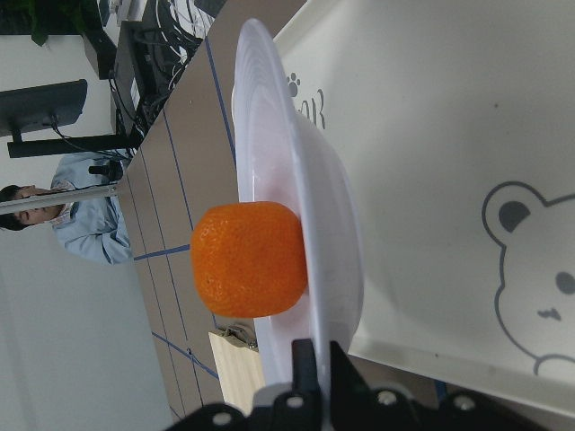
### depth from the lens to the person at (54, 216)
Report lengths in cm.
~177.0 centimeters.

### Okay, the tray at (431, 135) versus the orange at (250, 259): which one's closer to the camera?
The orange.

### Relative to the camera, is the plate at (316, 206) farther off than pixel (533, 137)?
No.

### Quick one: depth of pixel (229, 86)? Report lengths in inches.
~17.9 inches.

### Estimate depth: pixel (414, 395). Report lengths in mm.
~297 millimeters.

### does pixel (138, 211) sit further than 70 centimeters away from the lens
Yes.

